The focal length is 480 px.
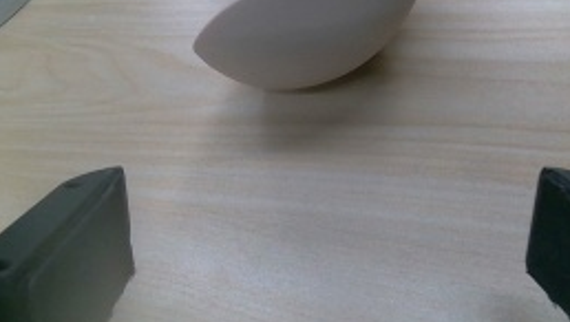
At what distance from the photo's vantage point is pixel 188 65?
0.206 meters

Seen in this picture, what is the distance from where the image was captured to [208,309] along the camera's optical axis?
0.146 meters

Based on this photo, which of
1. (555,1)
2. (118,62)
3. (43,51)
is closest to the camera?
(555,1)

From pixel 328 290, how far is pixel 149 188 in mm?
77

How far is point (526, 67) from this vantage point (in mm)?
160

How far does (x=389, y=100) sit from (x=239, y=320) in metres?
0.089

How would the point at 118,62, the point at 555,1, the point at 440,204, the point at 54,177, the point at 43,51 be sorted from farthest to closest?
the point at 43,51 → the point at 118,62 → the point at 54,177 → the point at 555,1 → the point at 440,204

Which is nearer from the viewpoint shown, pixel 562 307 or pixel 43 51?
pixel 562 307

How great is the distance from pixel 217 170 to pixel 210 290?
4.3 centimetres

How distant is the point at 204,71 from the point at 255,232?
0.079 m

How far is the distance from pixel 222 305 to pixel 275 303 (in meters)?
0.017

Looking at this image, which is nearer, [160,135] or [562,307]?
[562,307]

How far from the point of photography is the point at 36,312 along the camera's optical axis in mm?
63

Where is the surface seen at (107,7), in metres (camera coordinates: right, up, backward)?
(-0.092, 0.079, -0.246)

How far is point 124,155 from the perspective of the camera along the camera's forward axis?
188mm

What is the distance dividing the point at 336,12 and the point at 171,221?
0.088 metres

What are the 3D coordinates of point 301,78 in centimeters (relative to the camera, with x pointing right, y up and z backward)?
(0.5, 2.7, -15.6)

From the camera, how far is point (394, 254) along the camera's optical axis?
0.139 m

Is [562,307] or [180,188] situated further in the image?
[180,188]

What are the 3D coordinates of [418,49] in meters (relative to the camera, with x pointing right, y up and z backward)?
(0.049, 0.041, -0.176)

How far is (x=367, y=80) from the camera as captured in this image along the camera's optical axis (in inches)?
6.90

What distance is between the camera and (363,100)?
171mm

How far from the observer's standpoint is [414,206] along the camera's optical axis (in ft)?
0.478
